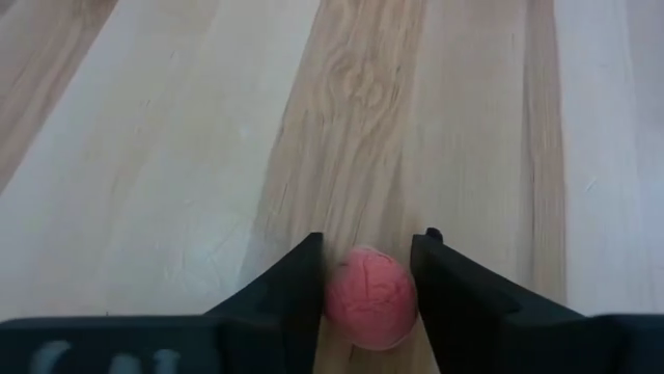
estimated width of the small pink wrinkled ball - 3 centimetres
